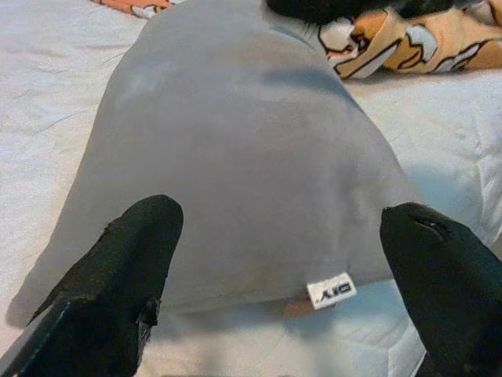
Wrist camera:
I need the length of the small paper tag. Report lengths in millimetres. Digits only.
28
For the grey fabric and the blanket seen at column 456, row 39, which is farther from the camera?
blanket
